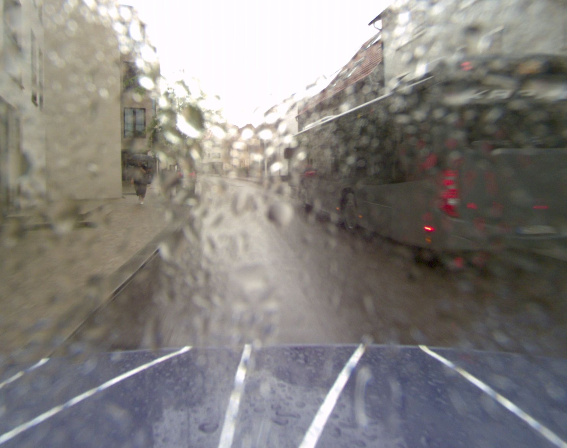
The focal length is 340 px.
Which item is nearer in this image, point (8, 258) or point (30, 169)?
point (8, 258)

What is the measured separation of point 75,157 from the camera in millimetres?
12974

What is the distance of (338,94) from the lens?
19.7m

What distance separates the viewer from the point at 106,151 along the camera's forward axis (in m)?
13.5

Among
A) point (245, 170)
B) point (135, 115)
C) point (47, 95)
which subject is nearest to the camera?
point (47, 95)

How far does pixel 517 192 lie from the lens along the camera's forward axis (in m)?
4.68

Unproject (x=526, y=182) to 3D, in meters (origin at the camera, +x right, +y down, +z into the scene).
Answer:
(3.10, -0.58, 4.73)

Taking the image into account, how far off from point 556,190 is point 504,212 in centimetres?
81

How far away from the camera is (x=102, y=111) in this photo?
13.2 meters

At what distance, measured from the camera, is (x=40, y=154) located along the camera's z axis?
10974mm

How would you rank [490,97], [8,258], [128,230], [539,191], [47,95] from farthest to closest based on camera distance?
[47,95]
[128,230]
[8,258]
[539,191]
[490,97]

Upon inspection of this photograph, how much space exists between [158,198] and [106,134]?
430cm

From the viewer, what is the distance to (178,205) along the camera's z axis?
43.5 ft

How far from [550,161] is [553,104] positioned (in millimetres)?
738

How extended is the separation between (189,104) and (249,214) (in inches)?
302

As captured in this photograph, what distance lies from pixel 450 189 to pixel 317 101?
21.5 m

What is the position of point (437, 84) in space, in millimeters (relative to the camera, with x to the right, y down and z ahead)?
(1983, -1843, 4462)

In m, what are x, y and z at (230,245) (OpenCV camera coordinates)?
(-1.22, 0.43, 7.57)

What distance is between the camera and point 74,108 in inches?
498

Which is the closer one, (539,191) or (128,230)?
(539,191)

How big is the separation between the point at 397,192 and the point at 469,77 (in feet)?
6.41

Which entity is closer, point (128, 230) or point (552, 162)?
point (552, 162)

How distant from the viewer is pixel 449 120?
4.41 meters
